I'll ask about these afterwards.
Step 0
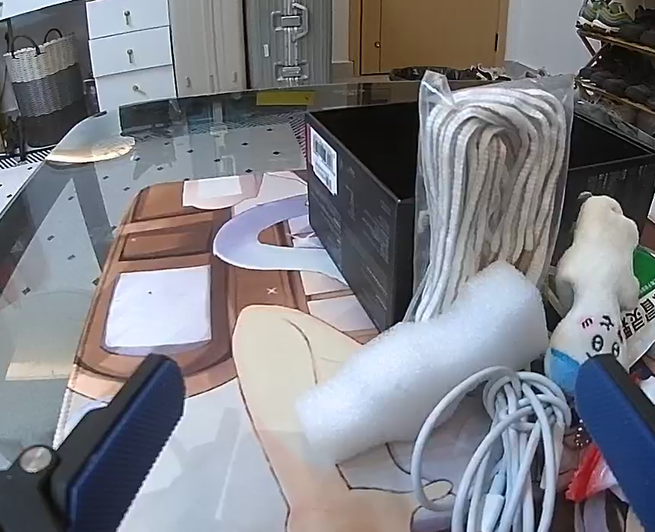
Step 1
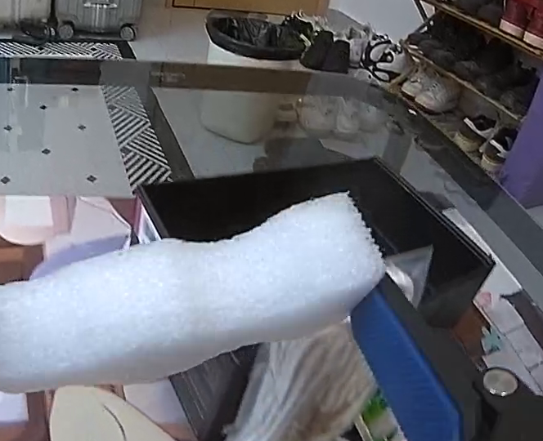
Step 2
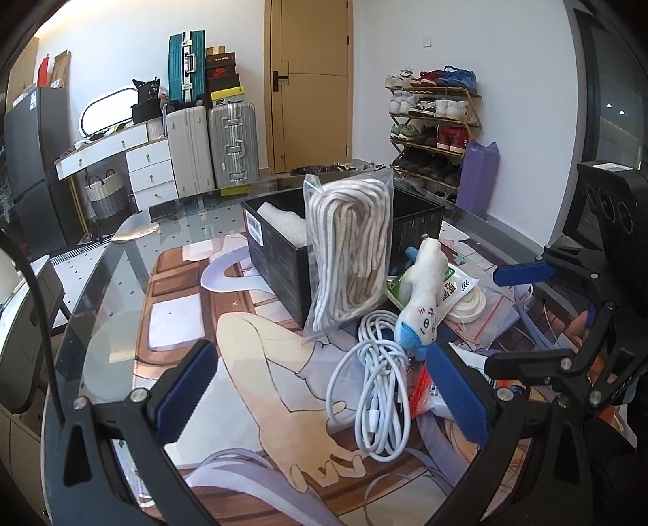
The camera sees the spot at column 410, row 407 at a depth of 13cm.
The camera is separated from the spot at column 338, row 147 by 248cm.
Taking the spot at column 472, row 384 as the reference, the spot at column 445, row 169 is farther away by 137cm.
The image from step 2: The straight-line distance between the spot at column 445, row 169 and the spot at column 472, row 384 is 173cm.
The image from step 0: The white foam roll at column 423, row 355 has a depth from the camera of 15cm.
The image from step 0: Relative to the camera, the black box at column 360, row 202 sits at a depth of 20cm.
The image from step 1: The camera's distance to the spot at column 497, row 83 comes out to 154cm.
